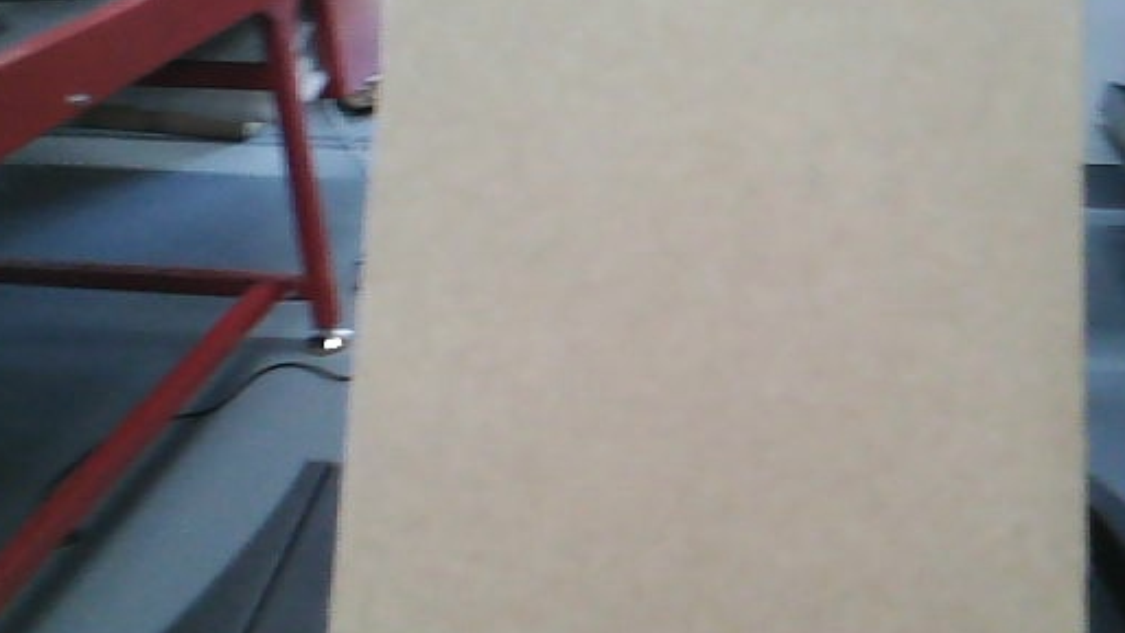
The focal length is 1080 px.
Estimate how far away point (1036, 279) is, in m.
0.078
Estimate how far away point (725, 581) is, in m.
0.075
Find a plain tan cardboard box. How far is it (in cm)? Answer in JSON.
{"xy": [714, 272], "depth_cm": 7.7}
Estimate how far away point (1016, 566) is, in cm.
7.5
